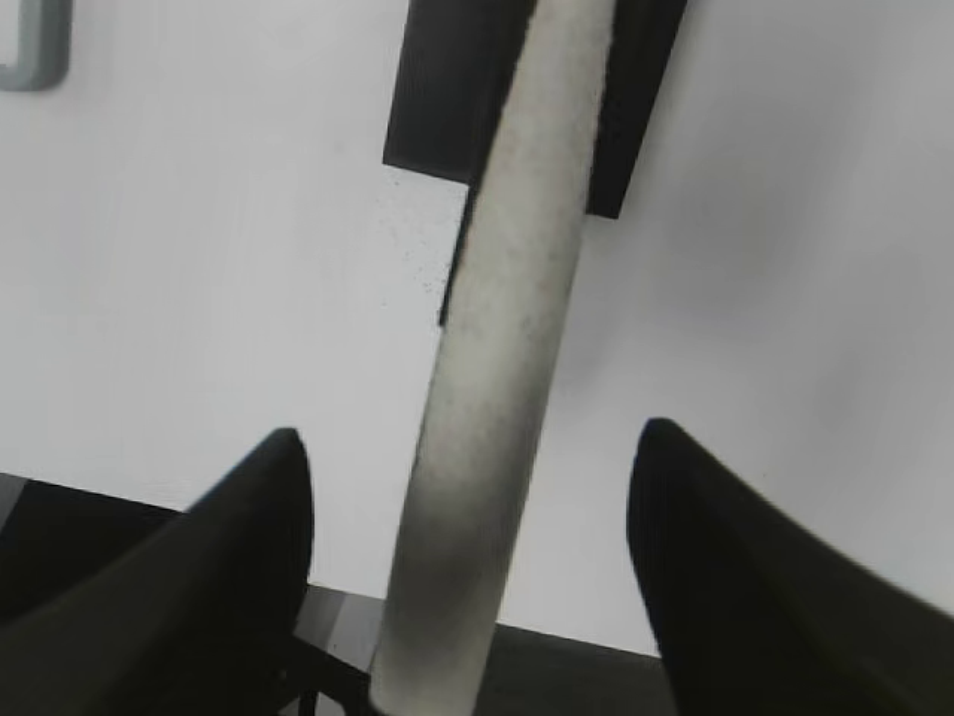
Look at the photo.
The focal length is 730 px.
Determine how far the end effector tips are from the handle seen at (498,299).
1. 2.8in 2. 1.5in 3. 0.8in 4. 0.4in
2.
